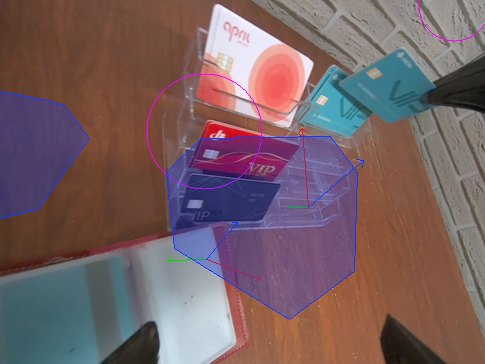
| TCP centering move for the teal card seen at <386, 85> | Right by 3.9 in / up by 3.3 in. |
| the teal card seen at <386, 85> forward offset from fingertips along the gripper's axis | 5.7 in. |
